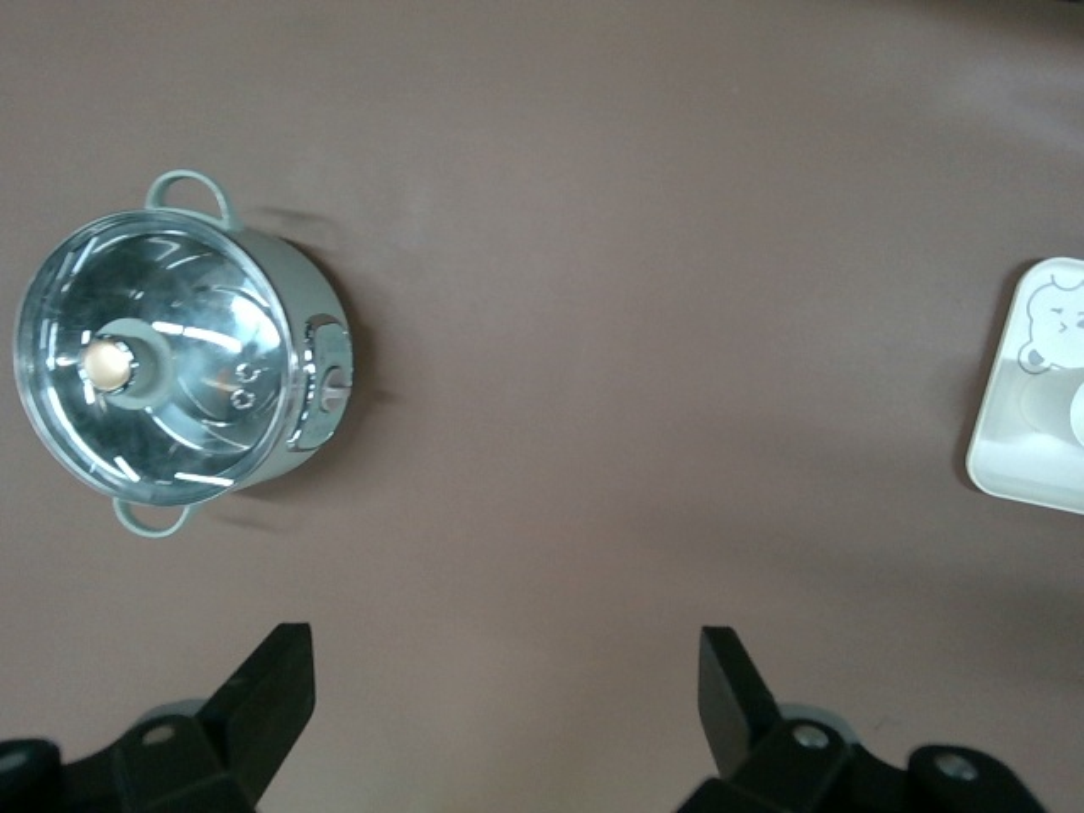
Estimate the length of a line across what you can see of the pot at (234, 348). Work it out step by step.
True span ≈ 26.9 cm
Opposite edges: (42, 440), (313, 267)
Span in the image = √((313 − 42)² + (440 − 267)²) = 322 px
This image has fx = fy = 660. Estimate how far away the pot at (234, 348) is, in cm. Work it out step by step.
Depth = focal length × true span ÷ span in the image = 660 × 26.9 ÷ 322 = 55.1 cm
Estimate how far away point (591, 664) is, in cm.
66.9
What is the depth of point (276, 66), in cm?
62.6
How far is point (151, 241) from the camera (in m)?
0.540
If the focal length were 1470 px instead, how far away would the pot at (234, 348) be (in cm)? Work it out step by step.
Depth = focal length × true span ÷ span in the image = 1470 × 26.9 ÷ 322 = 122.8 cm
